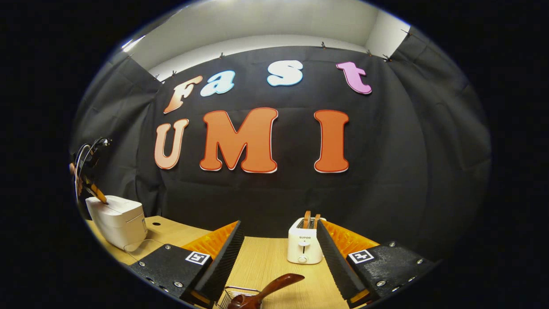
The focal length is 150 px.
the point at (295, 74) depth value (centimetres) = 64
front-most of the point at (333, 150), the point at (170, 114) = point at (333, 150)
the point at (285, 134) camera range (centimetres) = 59
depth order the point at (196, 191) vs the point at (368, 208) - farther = point at (196, 191)
